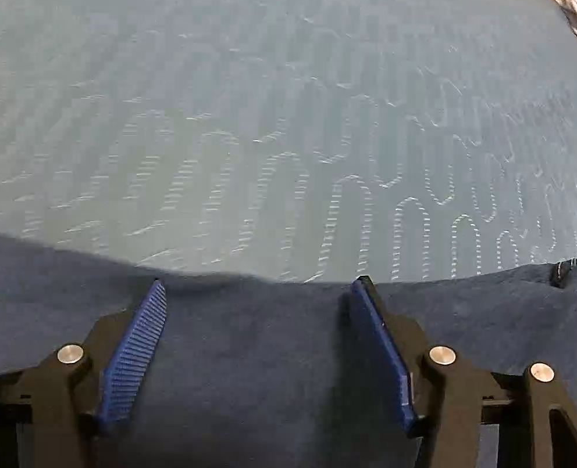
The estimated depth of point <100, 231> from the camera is fifteen centimetres.
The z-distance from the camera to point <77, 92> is eighteen centimetres.
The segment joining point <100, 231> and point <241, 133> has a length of nine centimetres.
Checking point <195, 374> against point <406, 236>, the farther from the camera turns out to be point <406, 236>.
